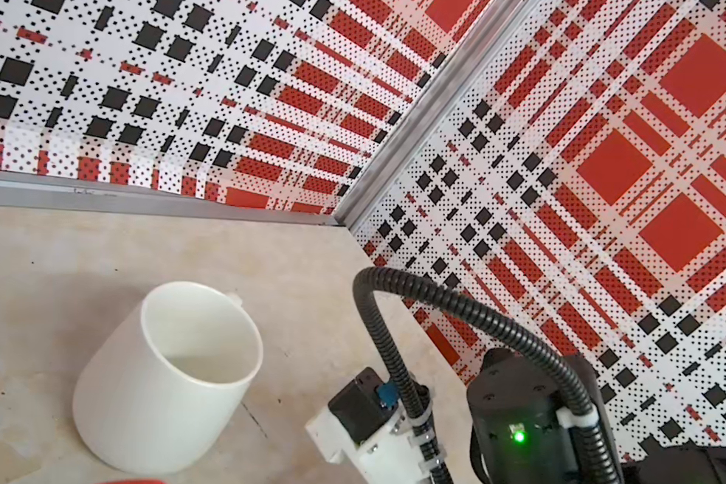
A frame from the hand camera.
More than 200 mm wide: is that true of the white cup? Write 1 for yes and 0 for no.
0
what is distance of the white cup to the camera
Measure in mm. A rough figure will do.
283 mm
